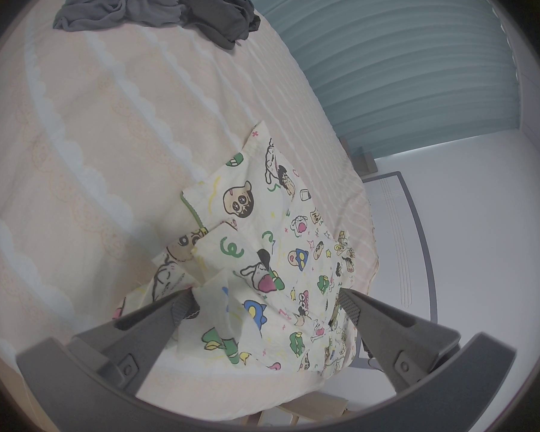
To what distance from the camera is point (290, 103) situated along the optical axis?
0.40m

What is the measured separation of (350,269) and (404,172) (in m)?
1.33

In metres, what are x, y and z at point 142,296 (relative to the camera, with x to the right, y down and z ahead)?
(-0.083, 0.053, 0.076)

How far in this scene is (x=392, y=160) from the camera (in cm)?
129.6

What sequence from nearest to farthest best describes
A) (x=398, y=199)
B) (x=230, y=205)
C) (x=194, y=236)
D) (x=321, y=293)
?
(x=194, y=236)
(x=230, y=205)
(x=321, y=293)
(x=398, y=199)

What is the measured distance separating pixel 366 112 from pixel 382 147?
45.4 cm

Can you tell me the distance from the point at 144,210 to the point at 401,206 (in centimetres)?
143.4

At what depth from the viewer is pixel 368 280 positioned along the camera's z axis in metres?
0.63

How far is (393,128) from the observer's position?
1.15 m

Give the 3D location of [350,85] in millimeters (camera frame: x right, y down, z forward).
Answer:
(688, -1094, 982)

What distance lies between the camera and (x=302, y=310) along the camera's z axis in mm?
218

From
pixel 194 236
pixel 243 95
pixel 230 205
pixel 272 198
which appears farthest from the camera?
pixel 243 95

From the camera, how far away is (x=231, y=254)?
130 millimetres

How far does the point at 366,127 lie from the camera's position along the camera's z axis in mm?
1254

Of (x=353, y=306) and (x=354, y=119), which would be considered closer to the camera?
(x=353, y=306)

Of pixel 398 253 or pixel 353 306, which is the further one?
pixel 398 253

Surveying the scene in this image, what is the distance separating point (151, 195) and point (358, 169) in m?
1.65

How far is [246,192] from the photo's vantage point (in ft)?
0.60

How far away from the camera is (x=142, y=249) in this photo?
0.303 ft

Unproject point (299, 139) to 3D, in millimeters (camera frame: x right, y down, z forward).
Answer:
(77, -198, 378)

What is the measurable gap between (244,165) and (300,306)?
0.726 ft

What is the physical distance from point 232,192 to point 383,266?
42.91 inches

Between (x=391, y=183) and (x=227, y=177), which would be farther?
(x=391, y=183)
